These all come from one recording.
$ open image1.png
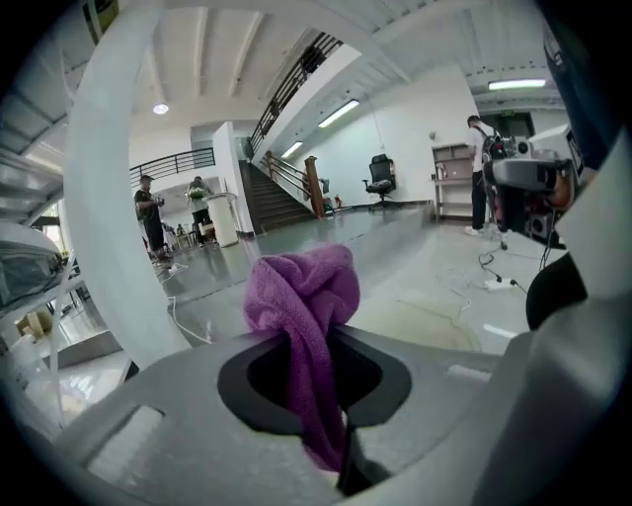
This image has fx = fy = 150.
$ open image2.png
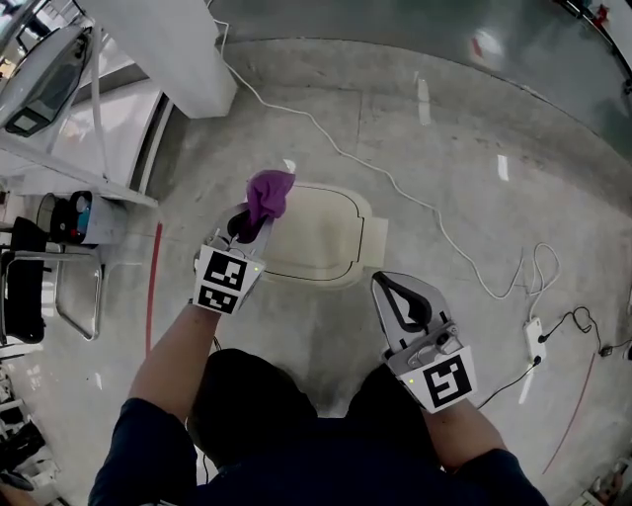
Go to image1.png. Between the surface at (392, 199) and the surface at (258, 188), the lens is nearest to the surface at (392, 199).
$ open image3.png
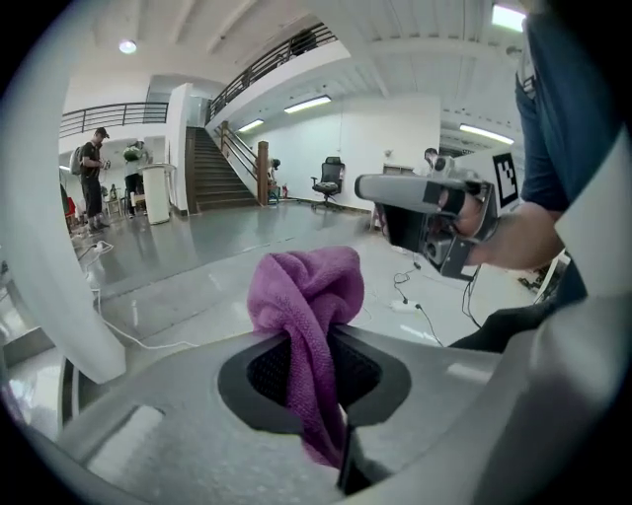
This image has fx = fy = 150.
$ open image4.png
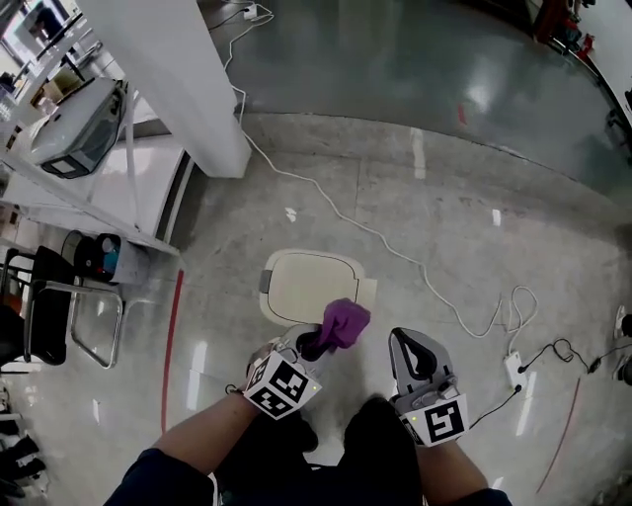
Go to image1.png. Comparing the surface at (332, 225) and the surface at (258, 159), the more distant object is the surface at (258, 159).
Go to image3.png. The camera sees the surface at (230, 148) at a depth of 3.22 meters.
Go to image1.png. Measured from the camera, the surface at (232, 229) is 2.04 meters away.
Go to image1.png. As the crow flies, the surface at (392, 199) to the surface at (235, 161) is 3.08 meters.
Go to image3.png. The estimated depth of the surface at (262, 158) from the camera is 2.61 meters.
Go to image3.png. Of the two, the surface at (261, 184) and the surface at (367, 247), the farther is the surface at (261, 184).
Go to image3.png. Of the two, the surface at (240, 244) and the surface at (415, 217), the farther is the surface at (240, 244).
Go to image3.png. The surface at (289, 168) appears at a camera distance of 3.75 meters.
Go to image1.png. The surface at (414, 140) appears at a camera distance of 2.06 meters.
